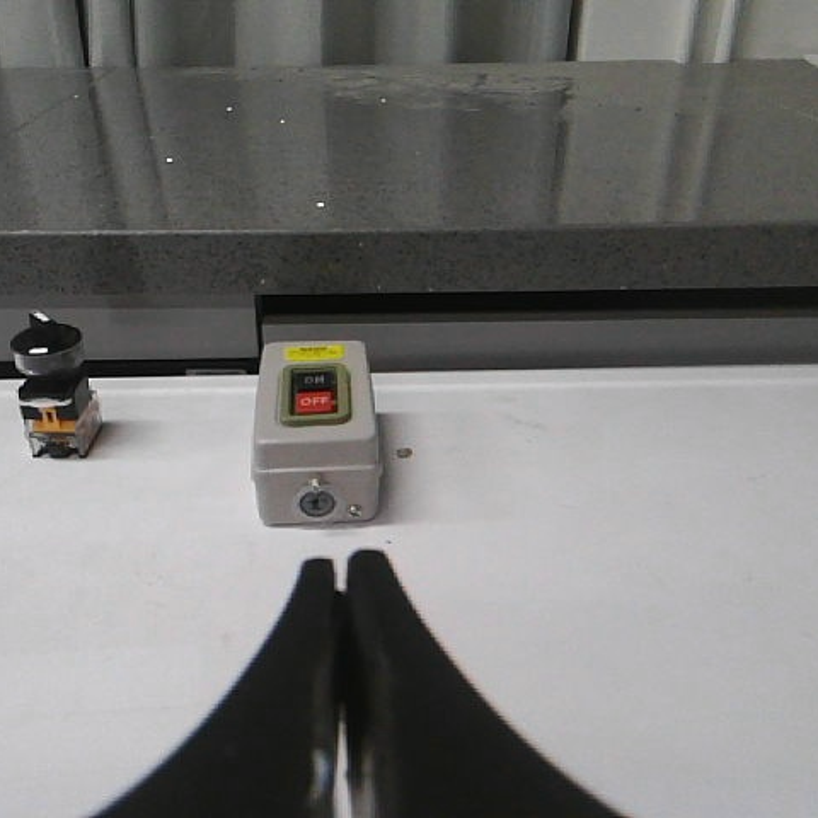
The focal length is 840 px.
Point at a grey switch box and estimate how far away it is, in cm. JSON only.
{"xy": [316, 432], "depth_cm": 37.6}
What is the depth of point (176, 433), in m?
0.47
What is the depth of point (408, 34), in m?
1.04
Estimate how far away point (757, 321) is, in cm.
51.9
